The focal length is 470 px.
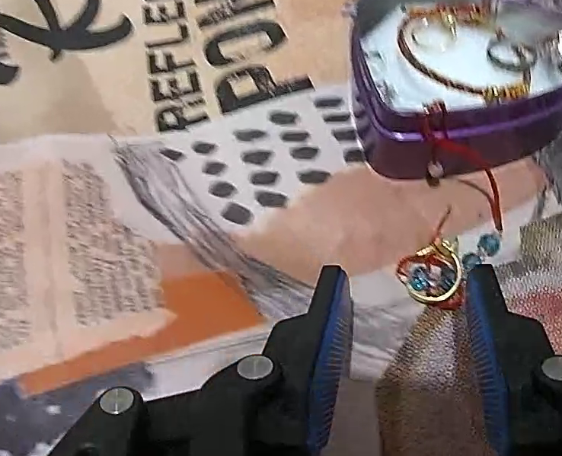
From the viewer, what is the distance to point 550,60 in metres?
0.158

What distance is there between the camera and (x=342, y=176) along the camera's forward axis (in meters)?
0.172

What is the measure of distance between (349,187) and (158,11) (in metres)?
0.149

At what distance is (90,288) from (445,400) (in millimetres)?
109

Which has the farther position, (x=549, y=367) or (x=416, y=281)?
(x=416, y=281)

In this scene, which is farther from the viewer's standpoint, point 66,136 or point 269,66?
point 269,66

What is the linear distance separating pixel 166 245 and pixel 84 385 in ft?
0.178

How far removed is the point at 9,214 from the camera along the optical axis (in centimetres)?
14.4

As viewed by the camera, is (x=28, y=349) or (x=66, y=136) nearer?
(x=28, y=349)

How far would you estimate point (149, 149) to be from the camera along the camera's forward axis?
0.185m

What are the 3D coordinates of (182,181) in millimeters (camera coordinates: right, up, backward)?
(-38, 17, -177)

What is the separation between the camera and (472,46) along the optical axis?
6.66 inches

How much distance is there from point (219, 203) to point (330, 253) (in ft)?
0.149

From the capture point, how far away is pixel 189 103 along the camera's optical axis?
0.200m

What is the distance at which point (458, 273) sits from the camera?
0.149m

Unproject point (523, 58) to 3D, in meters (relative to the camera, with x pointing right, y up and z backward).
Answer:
(0.098, 0.070, -0.164)

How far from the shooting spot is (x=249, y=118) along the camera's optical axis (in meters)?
0.192

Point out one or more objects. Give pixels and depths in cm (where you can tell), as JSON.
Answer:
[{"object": "purple heart-shaped tin", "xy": [410, 122], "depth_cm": 14.4}, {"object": "beaded bracelet", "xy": [421, 61]}, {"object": "printed bedspread", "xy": [105, 167], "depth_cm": 17.0}, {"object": "red thread", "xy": [448, 145]}]
